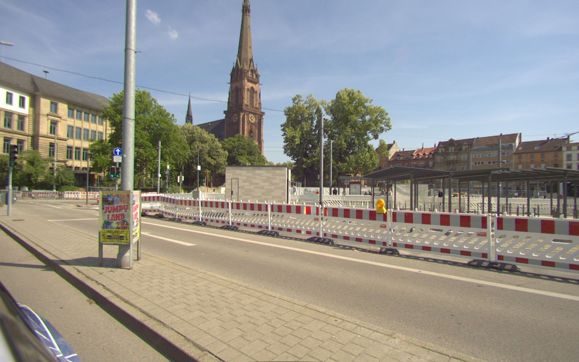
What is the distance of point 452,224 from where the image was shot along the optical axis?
6.71 meters

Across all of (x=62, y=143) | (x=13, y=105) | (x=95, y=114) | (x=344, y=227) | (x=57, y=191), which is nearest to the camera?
(x=344, y=227)

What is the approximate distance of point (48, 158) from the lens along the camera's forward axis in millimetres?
54402

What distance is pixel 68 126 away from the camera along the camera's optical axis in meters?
64.4

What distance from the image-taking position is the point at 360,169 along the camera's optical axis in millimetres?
55765

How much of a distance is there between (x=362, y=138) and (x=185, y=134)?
3890 centimetres

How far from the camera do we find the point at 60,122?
6210cm

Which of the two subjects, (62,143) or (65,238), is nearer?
(65,238)

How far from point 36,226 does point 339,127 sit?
5008 cm

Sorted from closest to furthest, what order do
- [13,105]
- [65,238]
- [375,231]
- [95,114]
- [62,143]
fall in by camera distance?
[65,238]
[375,231]
[13,105]
[62,143]
[95,114]

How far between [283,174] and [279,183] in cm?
57

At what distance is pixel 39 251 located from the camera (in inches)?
254

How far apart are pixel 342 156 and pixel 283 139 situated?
1189 cm

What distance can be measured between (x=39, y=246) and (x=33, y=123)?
68.8 metres

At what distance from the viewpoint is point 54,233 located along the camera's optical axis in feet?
29.3

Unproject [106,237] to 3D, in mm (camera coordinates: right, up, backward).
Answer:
(-5320, -1660, -8955)

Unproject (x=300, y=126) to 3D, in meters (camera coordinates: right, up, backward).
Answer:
(2.98, 10.09, -58.52)

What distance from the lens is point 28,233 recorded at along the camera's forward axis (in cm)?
907

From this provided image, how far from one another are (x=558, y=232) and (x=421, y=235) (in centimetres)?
472

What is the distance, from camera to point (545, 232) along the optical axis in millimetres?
5709

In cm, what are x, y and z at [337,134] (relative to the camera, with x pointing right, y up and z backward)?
(1008, 859, -5802)

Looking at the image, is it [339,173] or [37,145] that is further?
[37,145]

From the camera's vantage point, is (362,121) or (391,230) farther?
(362,121)
